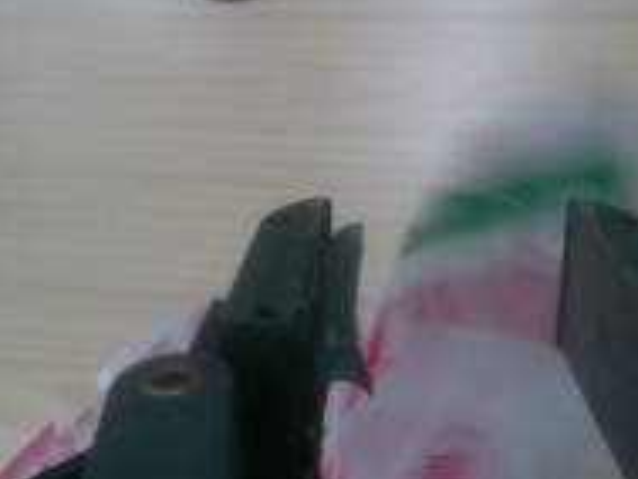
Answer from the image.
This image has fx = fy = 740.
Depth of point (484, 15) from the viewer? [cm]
35
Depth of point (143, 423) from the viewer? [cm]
7
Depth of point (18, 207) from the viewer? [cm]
31
